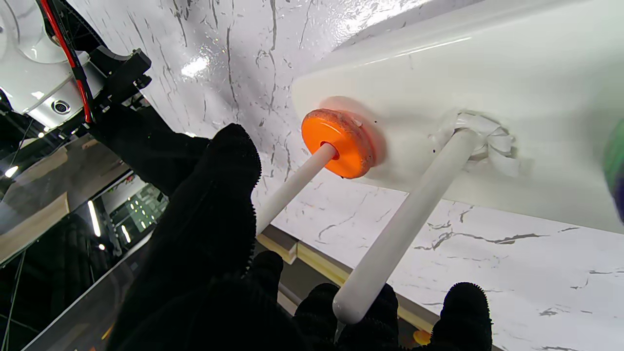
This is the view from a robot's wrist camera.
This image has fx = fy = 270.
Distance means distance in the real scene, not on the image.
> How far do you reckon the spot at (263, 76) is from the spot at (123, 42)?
16.1 inches
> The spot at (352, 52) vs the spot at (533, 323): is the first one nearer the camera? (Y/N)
Y
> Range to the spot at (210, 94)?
14.4 inches
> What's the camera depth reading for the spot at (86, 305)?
41.3 inches
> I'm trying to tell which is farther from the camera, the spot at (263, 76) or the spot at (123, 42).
the spot at (123, 42)
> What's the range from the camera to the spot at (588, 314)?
6.8 inches
